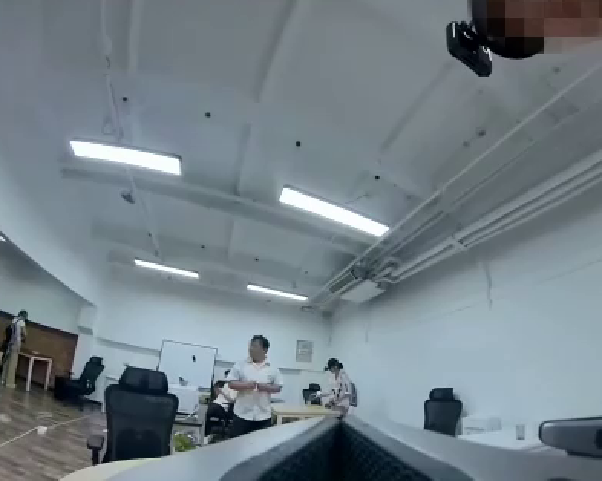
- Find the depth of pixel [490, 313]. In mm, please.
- The camera is 2028 mm from pixel [490, 313].
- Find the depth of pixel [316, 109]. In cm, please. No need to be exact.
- Approximately 246 cm.
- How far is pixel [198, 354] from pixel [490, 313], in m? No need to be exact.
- I get 5.42 m.
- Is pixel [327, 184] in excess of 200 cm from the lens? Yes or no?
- Yes.
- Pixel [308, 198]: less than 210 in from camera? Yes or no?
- Yes.
